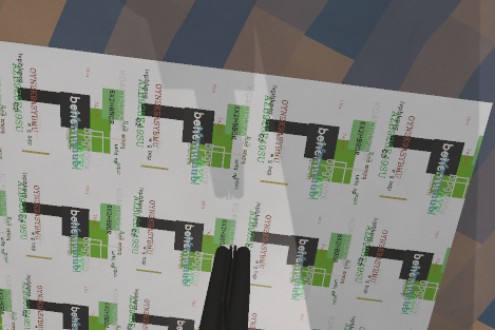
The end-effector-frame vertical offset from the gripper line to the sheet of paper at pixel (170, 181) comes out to 23 mm up.
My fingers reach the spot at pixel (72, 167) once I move 74 mm to the left, 30 mm up and 33 mm forward.
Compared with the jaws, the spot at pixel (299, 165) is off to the right.
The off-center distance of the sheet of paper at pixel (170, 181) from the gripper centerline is 30 mm to the left.
